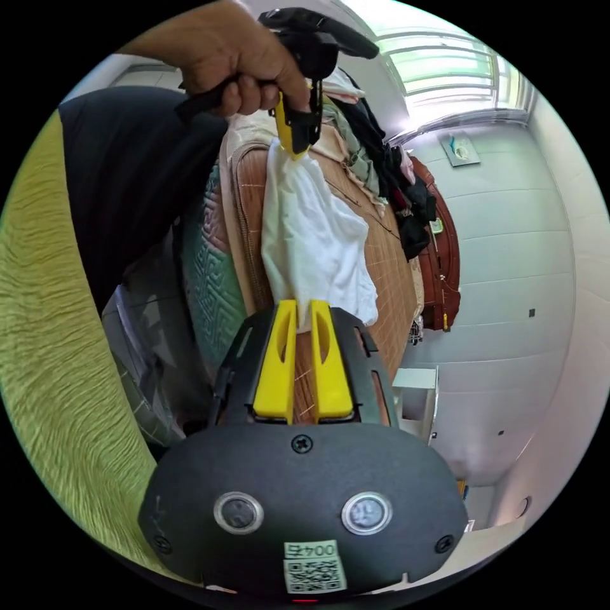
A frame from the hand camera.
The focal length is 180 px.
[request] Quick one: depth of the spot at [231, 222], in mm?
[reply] 225
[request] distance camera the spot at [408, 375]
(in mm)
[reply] 2134
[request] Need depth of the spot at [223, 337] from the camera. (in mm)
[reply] 281
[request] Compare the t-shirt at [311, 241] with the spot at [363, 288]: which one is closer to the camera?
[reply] t-shirt at [311, 241]
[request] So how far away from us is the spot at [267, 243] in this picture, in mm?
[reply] 234
